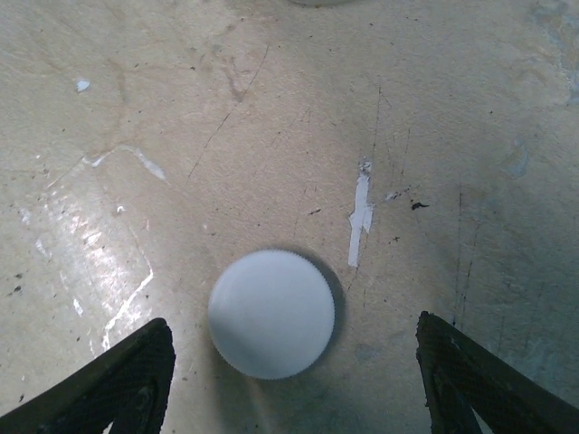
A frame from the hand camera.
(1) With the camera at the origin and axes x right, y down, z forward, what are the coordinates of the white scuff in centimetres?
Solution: [2.5, 0.1, 12.4]
